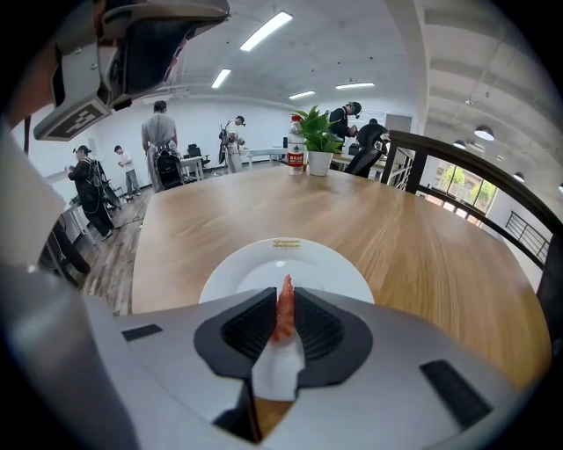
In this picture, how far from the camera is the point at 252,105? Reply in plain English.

Its depth is about 4334 millimeters.

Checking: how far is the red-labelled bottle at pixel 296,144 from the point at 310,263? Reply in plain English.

Looks like 478 millimeters.

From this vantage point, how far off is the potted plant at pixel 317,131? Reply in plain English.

461 millimeters or so.

